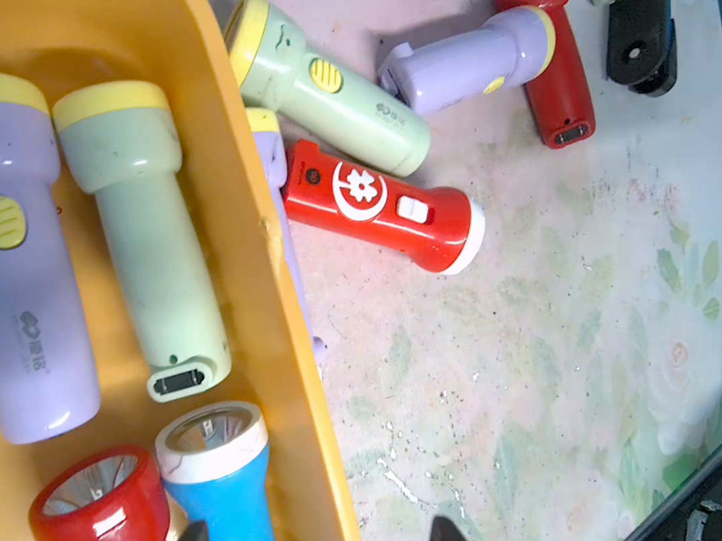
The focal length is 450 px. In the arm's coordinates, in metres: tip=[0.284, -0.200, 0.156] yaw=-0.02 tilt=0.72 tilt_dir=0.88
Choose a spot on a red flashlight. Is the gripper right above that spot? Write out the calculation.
Red flashlight: pixel (101, 516)
Spot straight below the gripper: (180, 401)
Gap right in the image: about -0.035 m
Gap up in the image: about -0.026 m
Image right, in the arm's axes = (cos(yaw), sin(yaw)) = (cos(-0.02), sin(-0.02)) = (1.000, -0.020)
Image up, in the arm's axes = (-sin(yaw), cos(yaw)) = (0.020, 1.000)
Move = gap right * image right + gap up * image up = -0.035 * (1.000, -0.020) + (-0.026) * (0.020, 1.000) = (-0.036, -0.025) m
New position = tip + move = (0.284, -0.200) + (-0.036, -0.025) = (0.248, -0.225) m
Length of the move = sqrt((-0.036)^2 + (-0.025)^2) = 0.044 m
Lined up (within 0.02 m)? 0.044 >= 0.02, so no
